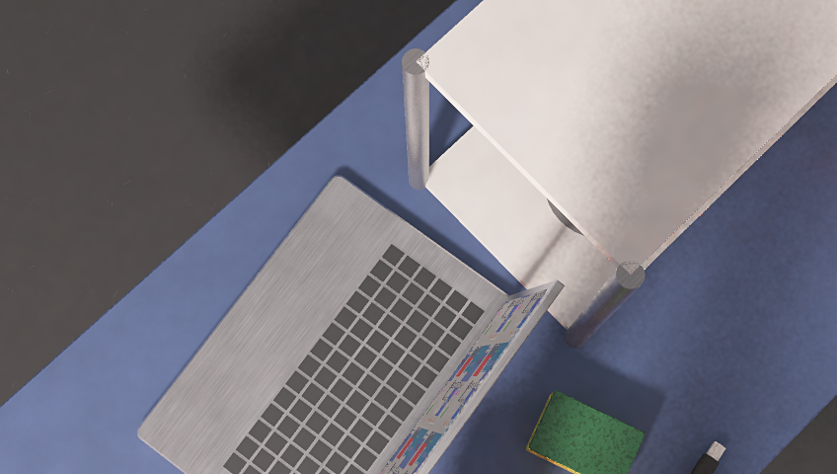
Operator: How distant is the sponge at (583, 437) from the plug at (709, 459)?
Options: 0.07 m | 0.21 m | 0.12 m
Robot: 0.12 m
Operator: how far away is point (309, 222) from the camera in this shot
Options: 1.19 m | 4.54 m | 2.33 m | 8.87 m
Robot: 1.19 m
Operator: Check: the laptop at (344, 353) nearer than 2 m to camera?
Options: Yes | No
Robot: Yes
